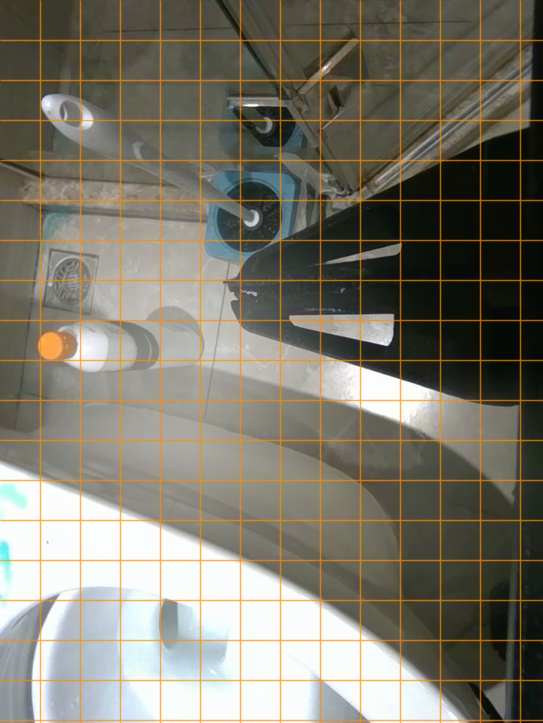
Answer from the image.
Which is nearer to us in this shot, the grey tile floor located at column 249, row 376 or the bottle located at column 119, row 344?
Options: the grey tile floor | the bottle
the bottle
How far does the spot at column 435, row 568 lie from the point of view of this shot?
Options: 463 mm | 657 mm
657 mm
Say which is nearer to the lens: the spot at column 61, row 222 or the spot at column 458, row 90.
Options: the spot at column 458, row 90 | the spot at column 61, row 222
the spot at column 458, row 90
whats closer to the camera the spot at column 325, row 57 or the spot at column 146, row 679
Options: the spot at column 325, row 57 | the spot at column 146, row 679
the spot at column 325, row 57
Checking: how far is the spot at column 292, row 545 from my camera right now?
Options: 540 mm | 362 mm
362 mm
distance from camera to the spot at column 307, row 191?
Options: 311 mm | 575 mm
575 mm
